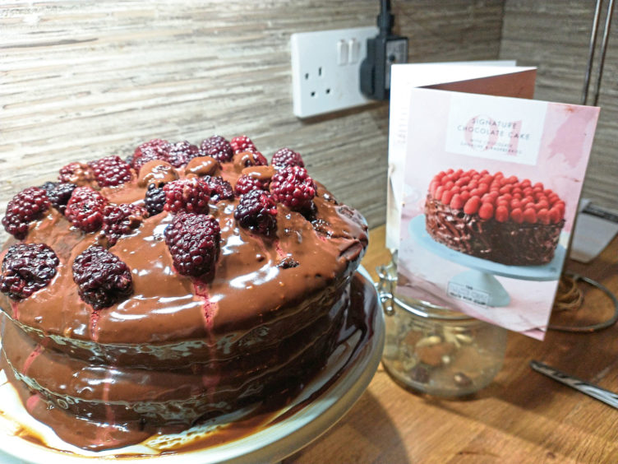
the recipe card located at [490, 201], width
13.7 cm, roughly.
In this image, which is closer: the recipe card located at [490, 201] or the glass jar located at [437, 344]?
the recipe card
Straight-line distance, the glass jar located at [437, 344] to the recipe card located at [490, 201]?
About 18.4 cm.
